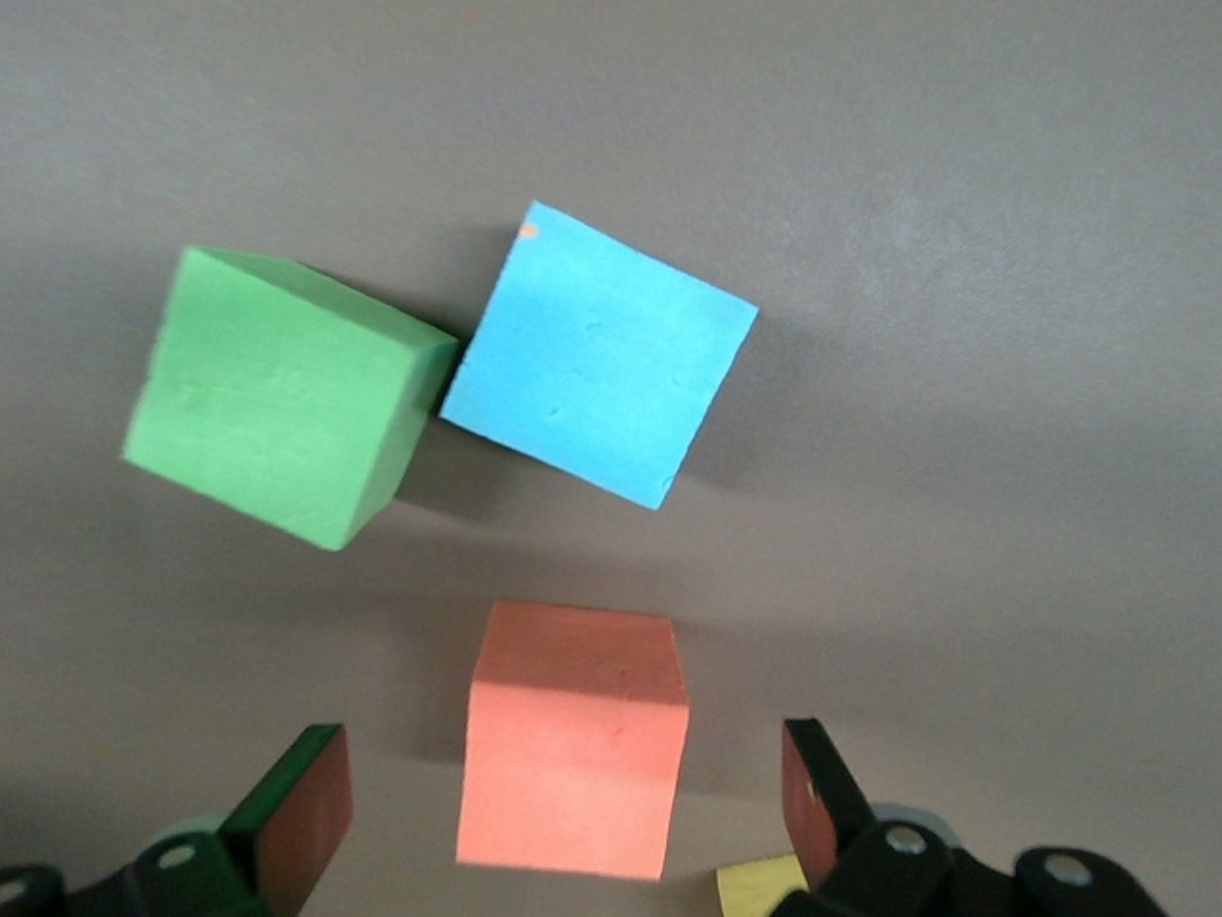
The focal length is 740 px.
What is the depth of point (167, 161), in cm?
22.6
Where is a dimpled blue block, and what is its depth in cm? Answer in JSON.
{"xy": [600, 354], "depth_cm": 18.5}
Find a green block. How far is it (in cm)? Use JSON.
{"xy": [291, 396], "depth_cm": 18.7}
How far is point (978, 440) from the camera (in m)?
0.248
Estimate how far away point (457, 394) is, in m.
0.187
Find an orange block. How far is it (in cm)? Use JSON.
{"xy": [579, 698], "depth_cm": 20.7}
